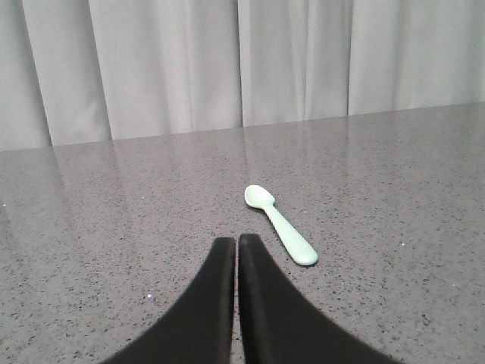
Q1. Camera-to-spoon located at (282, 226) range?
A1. 37.4 centimeters

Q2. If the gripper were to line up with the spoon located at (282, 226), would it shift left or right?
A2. Right

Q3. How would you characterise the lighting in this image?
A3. The lighting is soft and even, without harsh shadows.

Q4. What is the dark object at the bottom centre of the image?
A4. It appears to be part of the gripper, with a thin upright piece rising from a wider base.

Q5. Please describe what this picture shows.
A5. The picture shows a pale green spoon lying on a speckled grey surface, with a light-coloured curtain or panelled backdrop behind it and a dark gripper part at the bottom edge.

